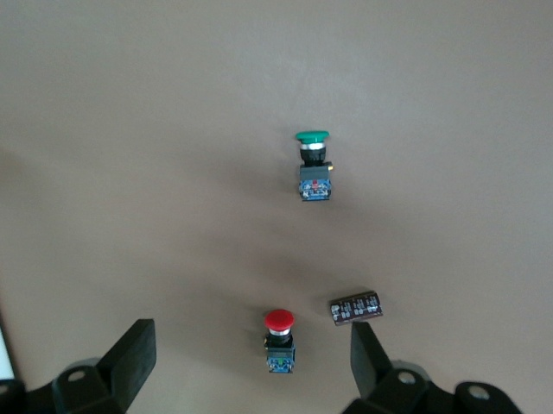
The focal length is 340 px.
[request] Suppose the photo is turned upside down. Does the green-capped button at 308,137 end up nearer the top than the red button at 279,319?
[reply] no
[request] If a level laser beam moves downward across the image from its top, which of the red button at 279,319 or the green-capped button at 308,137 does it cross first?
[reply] the green-capped button
